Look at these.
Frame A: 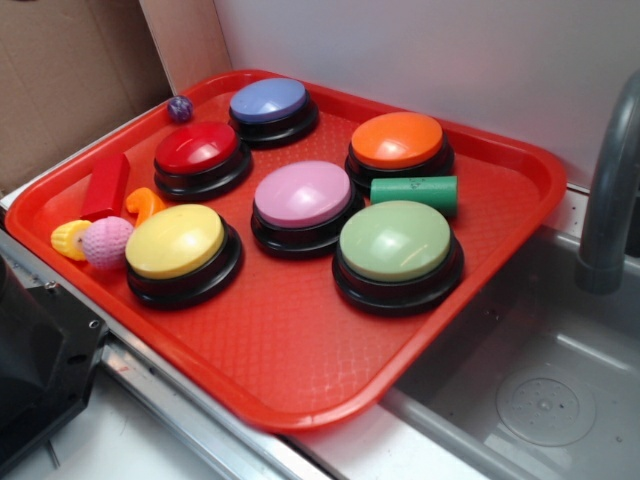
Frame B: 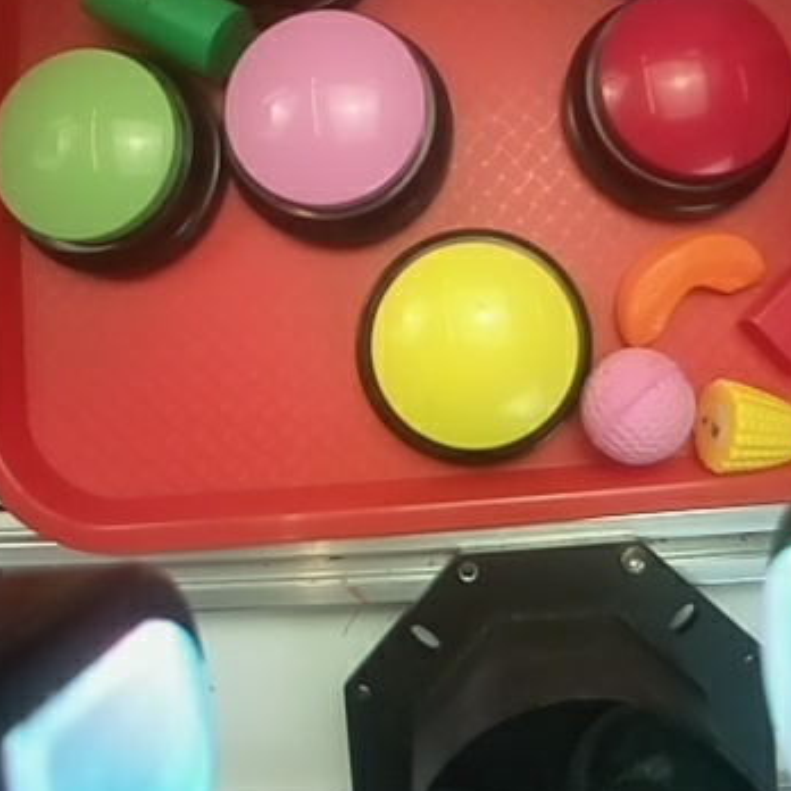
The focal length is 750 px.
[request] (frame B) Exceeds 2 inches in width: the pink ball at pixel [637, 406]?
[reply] nope
